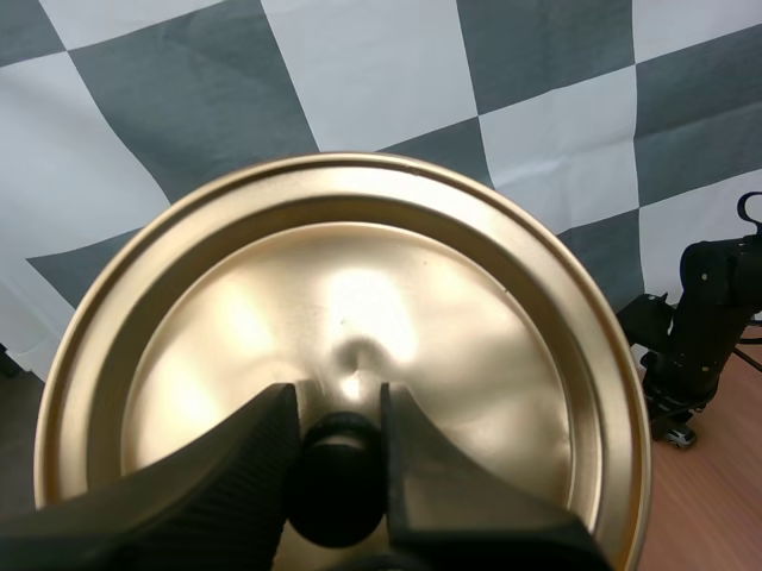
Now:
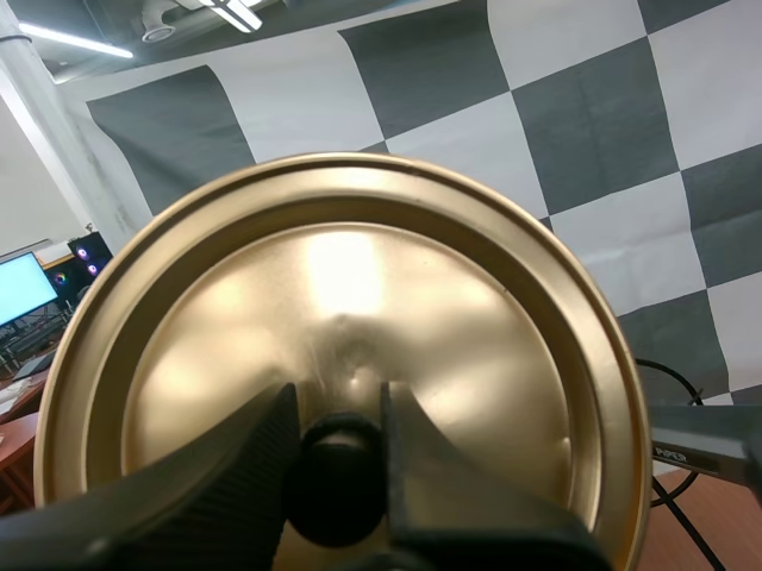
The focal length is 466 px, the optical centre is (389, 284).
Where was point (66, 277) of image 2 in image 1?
out of view
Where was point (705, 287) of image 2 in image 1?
[638, 206]
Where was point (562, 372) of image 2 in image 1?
moved
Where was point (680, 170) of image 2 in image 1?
[635, 63]
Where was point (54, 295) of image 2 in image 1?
out of view
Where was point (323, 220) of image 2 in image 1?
moved
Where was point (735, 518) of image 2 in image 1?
hidden
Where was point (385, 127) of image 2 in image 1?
out of view
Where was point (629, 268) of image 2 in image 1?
[562, 183]
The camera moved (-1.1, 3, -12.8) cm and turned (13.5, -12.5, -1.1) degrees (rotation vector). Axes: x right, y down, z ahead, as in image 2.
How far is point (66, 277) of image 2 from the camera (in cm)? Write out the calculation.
In image 1: out of view, so can't triangulate
Estimated depth ≈ 366.2 cm
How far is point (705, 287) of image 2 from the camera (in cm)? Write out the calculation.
In image 1: (638, 206)
Lens distortion: small
With the camera's turn undone = (638, 206) rotated by (-13.5, 12.5, 1.1) degrees = (785, 320)
Parallax in x = 785 − 705 = 80 px
Pixels from centre = 785 − 389 = 396 px
Depth = (focal length × move right − pixels from centre × move ahead) ÷ parallax = (466 × (-1.1) − 396 × (-12.8)) ÷ 80 = (-512.6 − (-5068.8)) ÷ 80 = 4556.2 ÷ 80 = 57.0 cm
